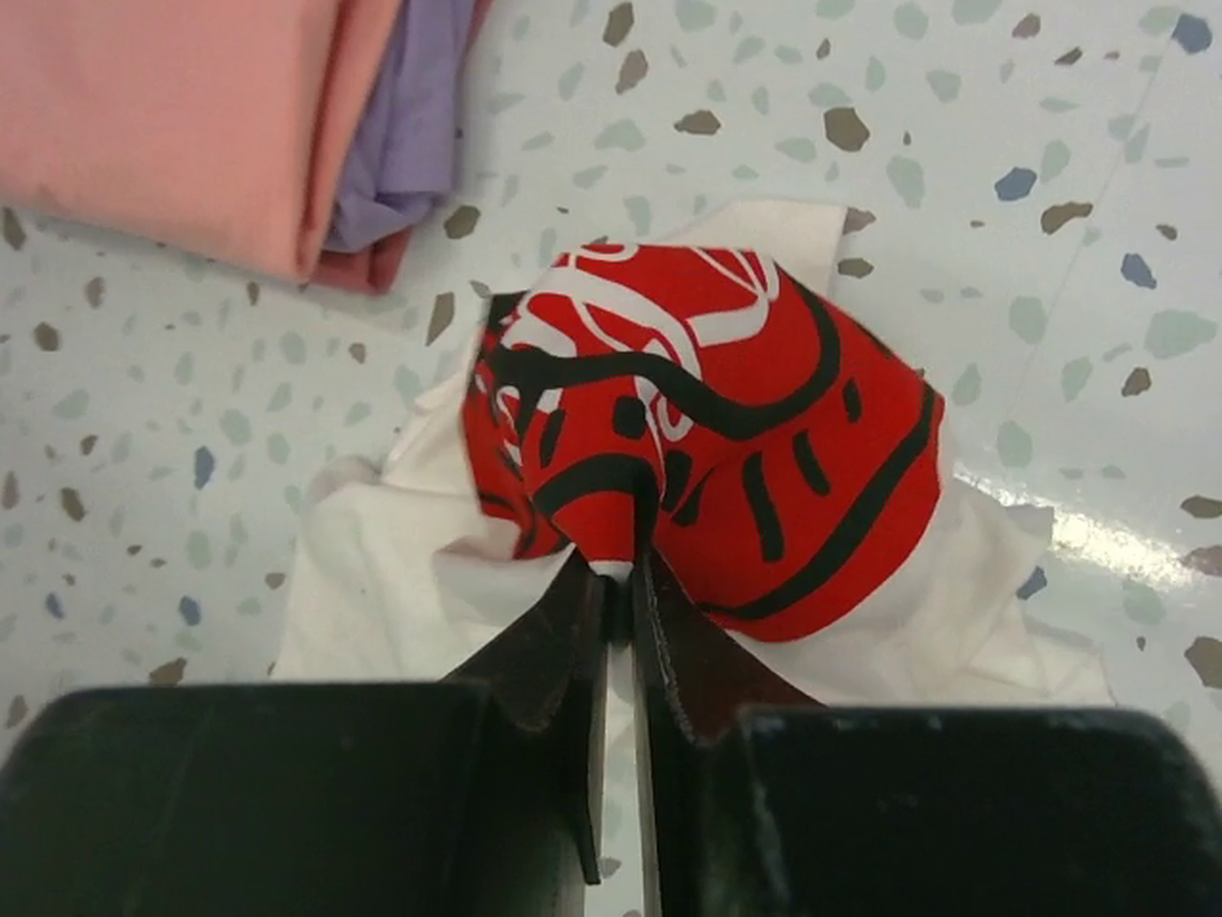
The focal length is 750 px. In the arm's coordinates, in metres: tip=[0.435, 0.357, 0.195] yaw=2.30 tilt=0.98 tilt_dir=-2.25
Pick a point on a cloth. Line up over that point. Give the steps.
Cloth: at (396, 172)
Going straight down, the gripper lands at: (717, 547)
Gap right in the picture ≈ -0.129 m
Gap up in the picture ≈ 0.158 m
Picture right, in the arm's axes = (cos(yaw), sin(yaw)) = (cos(2.30), sin(2.30)) = (-0.666, 0.746)
Picture up, in the arm's axes = (-sin(yaw), cos(yaw)) = (-0.746, -0.666)
Move = gap right · picture right + gap up · picture up = -0.129 · (-0.666, 0.746) + 0.158 · (-0.746, -0.666) = (-0.032, -0.201) m
New position = tip + move = (0.435, 0.357) + (-0.032, -0.201) = (0.403, 0.156) m
Distance to move = √((-0.032)² + (-0.201)²) = 0.204 m
Lined up before moving (within 0.02 m)? 0.204 ≥ 0.02, so no
